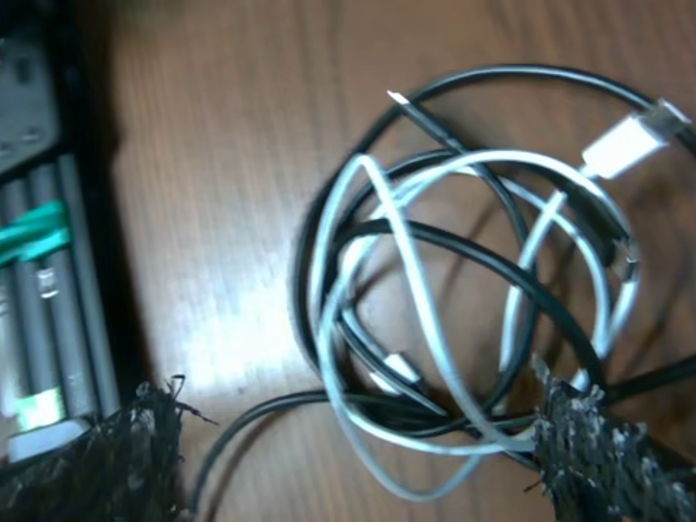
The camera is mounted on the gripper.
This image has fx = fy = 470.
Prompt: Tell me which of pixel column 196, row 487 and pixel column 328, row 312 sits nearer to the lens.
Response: pixel column 328, row 312

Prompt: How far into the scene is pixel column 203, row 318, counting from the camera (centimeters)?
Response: 22.0

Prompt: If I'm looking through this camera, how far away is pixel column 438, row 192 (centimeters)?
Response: 18.8

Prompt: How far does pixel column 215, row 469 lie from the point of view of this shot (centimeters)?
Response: 21.2

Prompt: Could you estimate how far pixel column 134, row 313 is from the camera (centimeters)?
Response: 23.3

